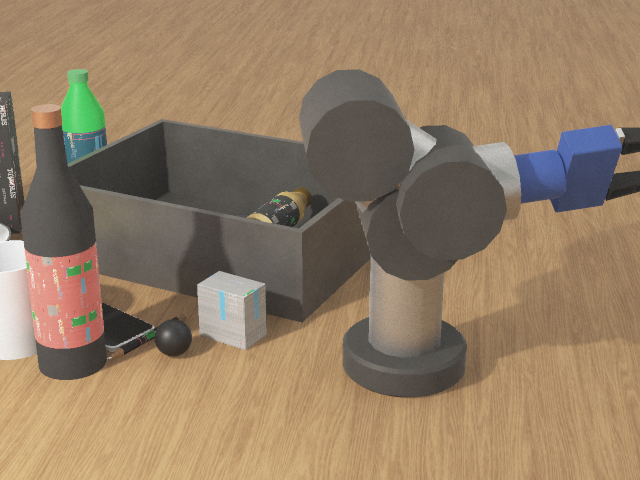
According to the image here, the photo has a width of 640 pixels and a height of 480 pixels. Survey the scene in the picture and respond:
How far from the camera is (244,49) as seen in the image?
8.439ft

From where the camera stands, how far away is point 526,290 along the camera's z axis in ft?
4.534

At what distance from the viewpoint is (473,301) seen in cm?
135.3

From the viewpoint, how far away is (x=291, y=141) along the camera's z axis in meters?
1.560

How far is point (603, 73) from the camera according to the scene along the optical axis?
237.6 centimetres

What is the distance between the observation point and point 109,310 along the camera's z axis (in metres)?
1.310

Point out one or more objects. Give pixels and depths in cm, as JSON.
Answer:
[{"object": "ball", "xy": [173, 337], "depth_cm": 119.9}, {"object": "bottle", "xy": [61, 259], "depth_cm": 111.7}]

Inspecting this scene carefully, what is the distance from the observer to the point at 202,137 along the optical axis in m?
1.625

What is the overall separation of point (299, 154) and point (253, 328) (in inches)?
15.52

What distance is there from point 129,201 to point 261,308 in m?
0.241

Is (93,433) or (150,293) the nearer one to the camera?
(93,433)

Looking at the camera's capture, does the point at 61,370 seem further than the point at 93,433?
Yes

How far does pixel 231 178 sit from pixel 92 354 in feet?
1.691

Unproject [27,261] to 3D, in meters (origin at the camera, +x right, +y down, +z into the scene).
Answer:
(-0.313, 0.023, 1.136)

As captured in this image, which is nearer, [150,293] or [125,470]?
[125,470]

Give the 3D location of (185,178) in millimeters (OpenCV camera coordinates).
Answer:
(-212, -97, 1668)

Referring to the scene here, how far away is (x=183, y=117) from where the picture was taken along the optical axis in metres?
2.067

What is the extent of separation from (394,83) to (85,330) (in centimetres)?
128.6
